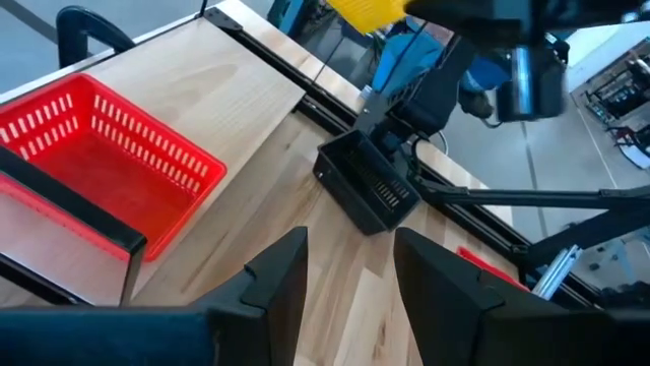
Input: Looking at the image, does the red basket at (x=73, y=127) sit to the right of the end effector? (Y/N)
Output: N
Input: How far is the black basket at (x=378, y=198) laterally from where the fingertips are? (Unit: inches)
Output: My estimate is 2.8 in right.
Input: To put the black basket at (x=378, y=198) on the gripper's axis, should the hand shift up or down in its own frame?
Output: You'd move down.
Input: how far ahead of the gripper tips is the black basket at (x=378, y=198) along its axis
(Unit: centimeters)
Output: About 39.7 cm along the axis.
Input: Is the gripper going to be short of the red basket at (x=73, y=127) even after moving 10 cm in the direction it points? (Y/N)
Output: Y
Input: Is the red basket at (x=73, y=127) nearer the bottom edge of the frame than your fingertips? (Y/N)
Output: N.
